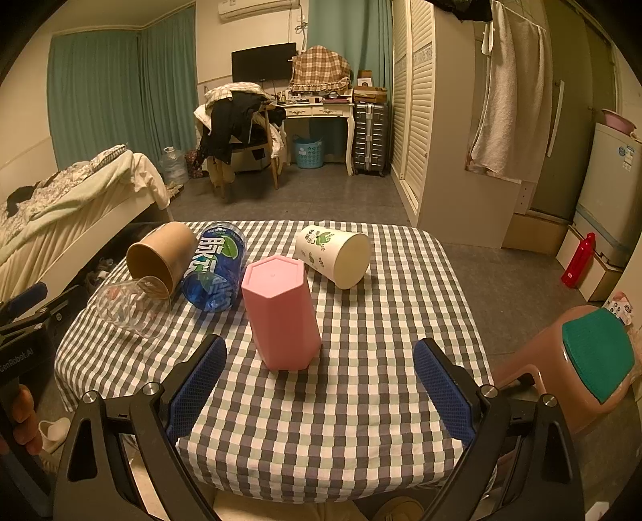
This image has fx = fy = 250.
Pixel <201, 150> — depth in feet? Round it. 5 feet
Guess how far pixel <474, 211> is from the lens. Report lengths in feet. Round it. 4 feet
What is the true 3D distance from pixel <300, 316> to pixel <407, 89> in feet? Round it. 6 feet
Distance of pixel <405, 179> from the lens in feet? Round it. 6 feet
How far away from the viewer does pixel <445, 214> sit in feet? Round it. 4 feet
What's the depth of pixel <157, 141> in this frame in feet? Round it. 9 feet
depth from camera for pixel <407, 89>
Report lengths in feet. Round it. 5 feet
